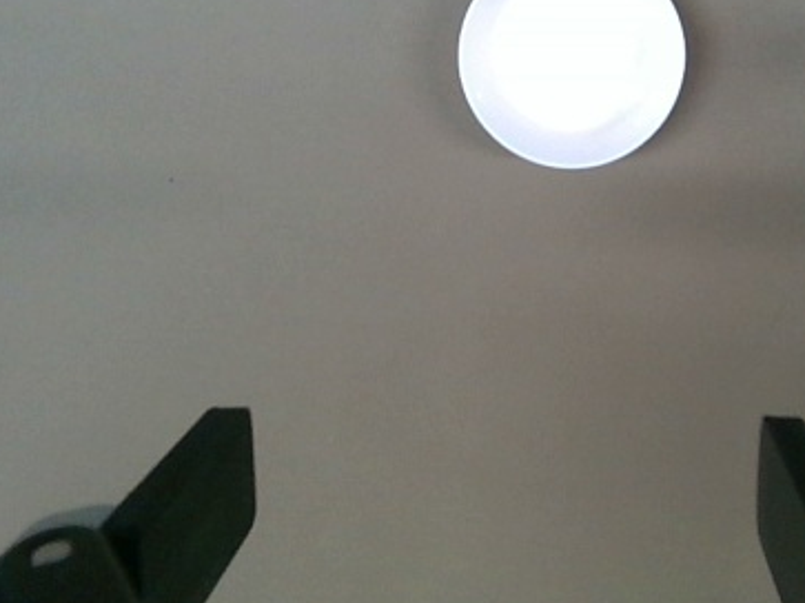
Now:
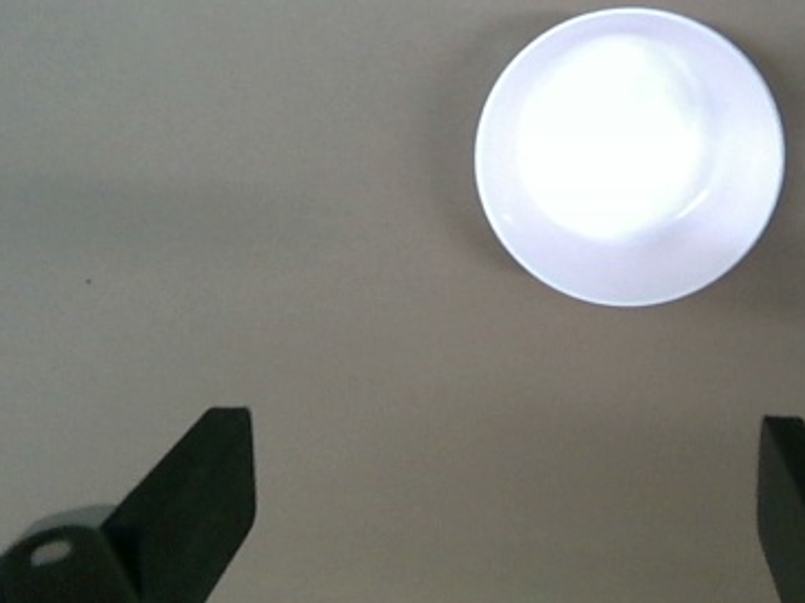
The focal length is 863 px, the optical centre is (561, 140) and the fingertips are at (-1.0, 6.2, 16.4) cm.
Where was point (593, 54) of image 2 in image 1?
out of view
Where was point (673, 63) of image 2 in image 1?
out of view
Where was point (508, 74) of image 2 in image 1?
[475, 4]
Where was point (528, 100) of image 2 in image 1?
[495, 25]
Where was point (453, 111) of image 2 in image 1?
[436, 40]
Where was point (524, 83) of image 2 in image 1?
[489, 11]
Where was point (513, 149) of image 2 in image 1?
[489, 69]
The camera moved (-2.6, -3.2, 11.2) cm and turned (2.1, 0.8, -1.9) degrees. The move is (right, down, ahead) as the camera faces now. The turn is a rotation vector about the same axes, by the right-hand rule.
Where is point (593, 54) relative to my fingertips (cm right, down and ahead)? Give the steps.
Same point in image 1: out of view, so can't triangulate
Estimated depth ≈ 36.7 cm
Right of the camera = (x - centre x) * depth / focal length = (593 - 561) * 36.7 / 863 = 1.4 cm
Down from the camera = (y - centre y) * depth / focal length = (54 - 140) * 36.7 / 863 = -3.7 cm
Offset = (right, down, depth) - fingertips = (1.4, -3.7, 36.7) - (-1.0, 6.2, 16.4) = (2.4, -9.9, 20.3) cm
Between the fingers? no
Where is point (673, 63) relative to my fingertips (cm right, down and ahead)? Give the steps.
Same point in image 1: out of view, so can't triangulate
Estimated depth ≈ 36.2 cm
Right of the camera = (x - centre x) * depth / focal length = (673 - 561) * 36.2 / 863 = 4.7 cm
Down from the camera = (y - centre y) * depth / focal length = (63 - 140) * 36.2 / 863 = -3.2 cm
Offset = (right, down, depth) - fingertips = (4.7, -3.2, 36.2) - (-1.0, 6.2, 16.4) = (5.7, -9.4, 19.8) cm
Between the fingers? no
